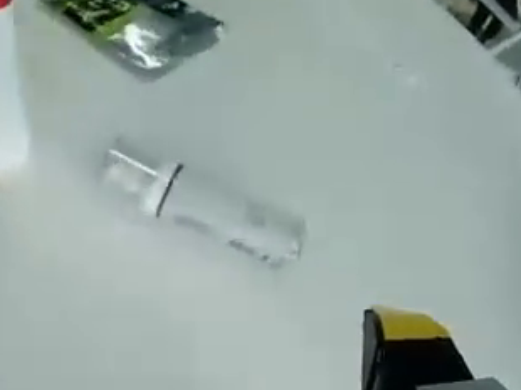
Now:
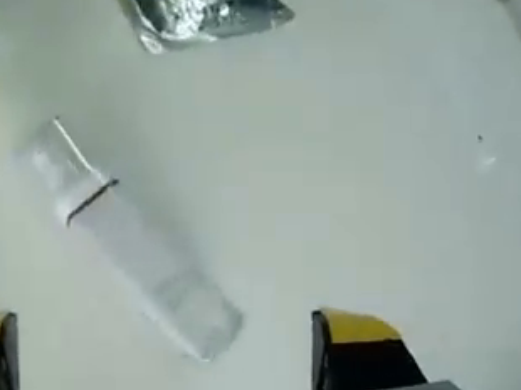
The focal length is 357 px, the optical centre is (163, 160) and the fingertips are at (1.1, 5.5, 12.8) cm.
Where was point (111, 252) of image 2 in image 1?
[201, 212]
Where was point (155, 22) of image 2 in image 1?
[138, 59]
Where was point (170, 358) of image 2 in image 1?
[267, 280]
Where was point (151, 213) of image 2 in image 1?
[212, 180]
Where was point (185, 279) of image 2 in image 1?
[258, 206]
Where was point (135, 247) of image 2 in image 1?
[216, 201]
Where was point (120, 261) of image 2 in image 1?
[210, 214]
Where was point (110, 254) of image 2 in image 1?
[200, 214]
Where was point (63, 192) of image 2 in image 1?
[146, 189]
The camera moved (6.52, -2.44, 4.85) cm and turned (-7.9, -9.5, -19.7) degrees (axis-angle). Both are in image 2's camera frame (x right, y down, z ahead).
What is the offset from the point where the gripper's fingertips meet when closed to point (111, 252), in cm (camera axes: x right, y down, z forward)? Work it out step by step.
Same point in image 1: (201, 212)
Lens distortion: small
With the camera's turn undone = (201, 212) rotated by (7.9, 9.5, 19.7) degrees = (249, 184)
Disparity in x = 249 − 111 = 138 px
Pixels from centre = 249 − 163 = 86 px
Depth = (focal length × move right − pixels from centre × move ahead) / disparity = (357 × 6.52 − 86 × 4.85) / 138 = (2327.64 − 417.1) / 138 = 1910.54 / 138 = 13.8 cm
Right of the camera ≈ -2.1 cm
Down from the camera ≈ 3.7 cm
Offset = (right, down, depth) − fingertips = (-2.1, 3.7, 13.8) − (1.1, 5.5, 12.8) = (-3.2, -1.8, 1.0) cm
Between the fingers? no
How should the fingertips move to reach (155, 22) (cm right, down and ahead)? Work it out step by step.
Same point in image 1: (138, 59)
Lens distortion: small
With the camera's turn undone = (138, 59) rotated by (7.9, 9.5, 19.7) degrees = (243, 10)
Disparity in x = 243 − 155 = 88 px
Pixels from centre = 243 − 163 = 80 px
Depth = (focal length × move right − pixels from centre × move ahead) / disparity = (357 × 6.52 − 80 × 4.85) / 88 = (2327.64 − 388) / 88 = 1939.64 / 88 = 22.0 cm
Right of the camera ≈ -0.5 cm
Down from the camera ≈ -9.0 cm
Offset = (right, down, depth) − fingertips = (-0.5, -9.0, 22.0) − (1.1, 5.5, 12.8) = (-1.6, -14.5, 9.2) cm
Between the fingers? no
